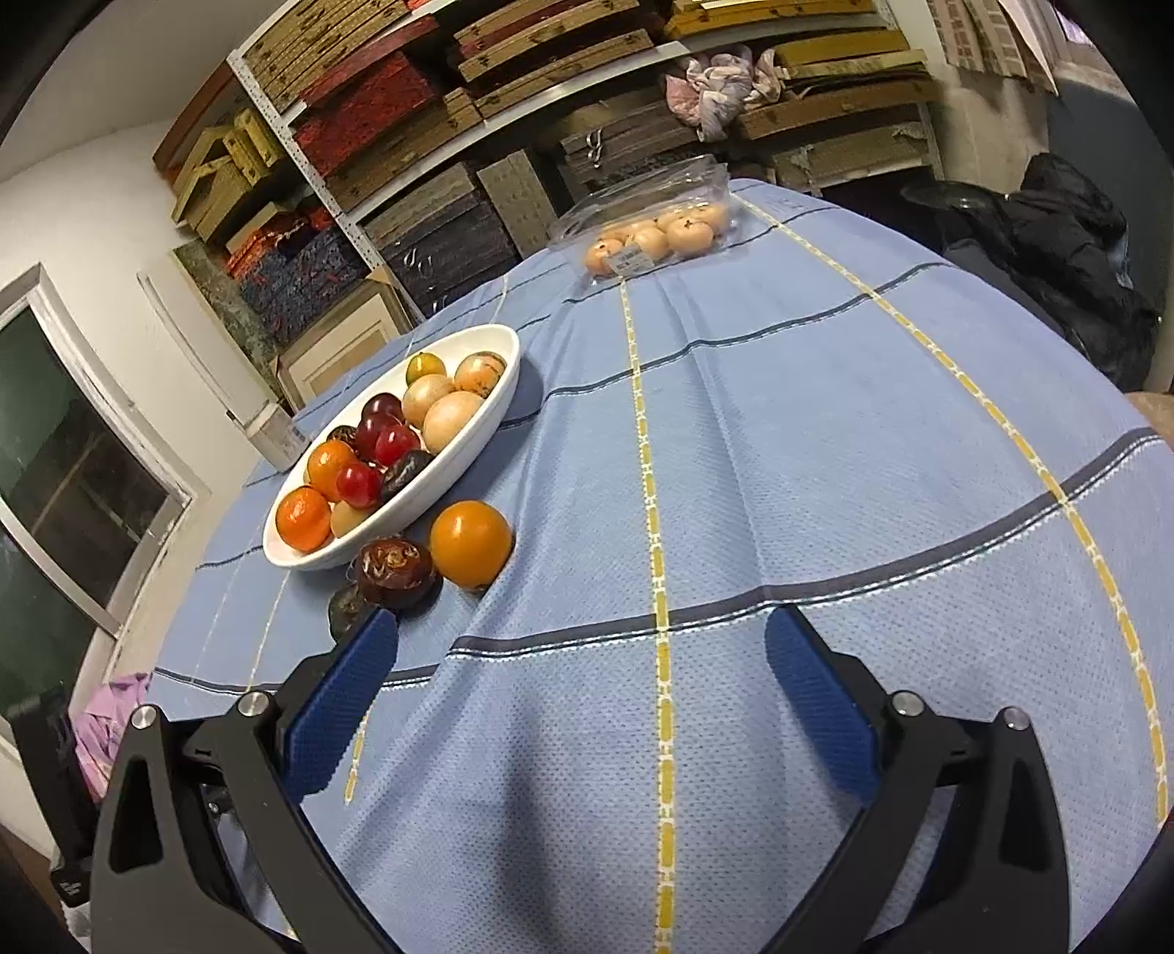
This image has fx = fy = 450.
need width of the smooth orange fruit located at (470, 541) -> I'd put it at 3.6cm.
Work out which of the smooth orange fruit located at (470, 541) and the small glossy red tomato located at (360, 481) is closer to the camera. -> The smooth orange fruit is nearer the lens.
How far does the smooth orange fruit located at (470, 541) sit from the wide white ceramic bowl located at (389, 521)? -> About 6.9cm.
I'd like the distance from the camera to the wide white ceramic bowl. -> Roughly 22.6cm from the viewpoint.
